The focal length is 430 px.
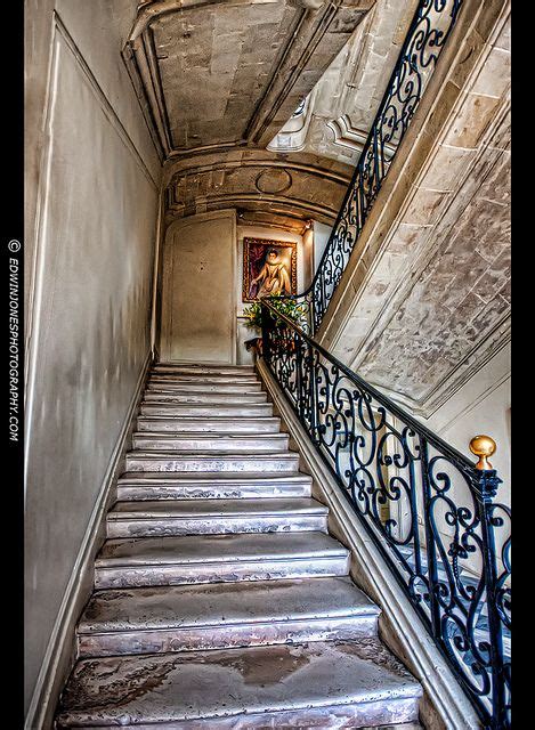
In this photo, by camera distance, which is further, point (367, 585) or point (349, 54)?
point (349, 54)

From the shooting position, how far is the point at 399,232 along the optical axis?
11.2ft

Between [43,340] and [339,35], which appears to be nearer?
[43,340]

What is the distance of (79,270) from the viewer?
1906 millimetres

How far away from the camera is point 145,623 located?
1787 millimetres

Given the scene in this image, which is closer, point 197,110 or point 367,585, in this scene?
point 367,585

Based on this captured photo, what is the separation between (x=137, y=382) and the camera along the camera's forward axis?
12.0ft

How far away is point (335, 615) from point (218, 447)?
1.67 metres

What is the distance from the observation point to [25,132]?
127cm

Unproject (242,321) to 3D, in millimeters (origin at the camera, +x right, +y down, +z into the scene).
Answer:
(-448, -785, 7605)

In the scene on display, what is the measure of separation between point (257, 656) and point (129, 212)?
9.39ft

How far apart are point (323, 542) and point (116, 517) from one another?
117 centimetres

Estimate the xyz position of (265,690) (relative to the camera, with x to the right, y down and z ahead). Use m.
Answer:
(-0.01, 1.18, 1.55)

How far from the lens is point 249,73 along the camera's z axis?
3463mm

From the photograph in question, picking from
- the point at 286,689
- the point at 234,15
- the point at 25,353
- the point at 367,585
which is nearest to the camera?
the point at 25,353

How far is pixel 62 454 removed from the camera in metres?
1.69

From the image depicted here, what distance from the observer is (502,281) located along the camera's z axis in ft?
11.9

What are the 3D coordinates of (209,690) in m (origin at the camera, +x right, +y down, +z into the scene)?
(-0.21, 1.18, 1.54)

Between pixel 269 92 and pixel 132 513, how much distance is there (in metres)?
3.60

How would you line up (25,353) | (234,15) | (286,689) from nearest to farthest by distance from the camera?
(25,353)
(286,689)
(234,15)

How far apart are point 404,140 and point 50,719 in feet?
12.4

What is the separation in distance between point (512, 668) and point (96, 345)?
82.0 inches

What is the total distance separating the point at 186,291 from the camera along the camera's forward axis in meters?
7.43
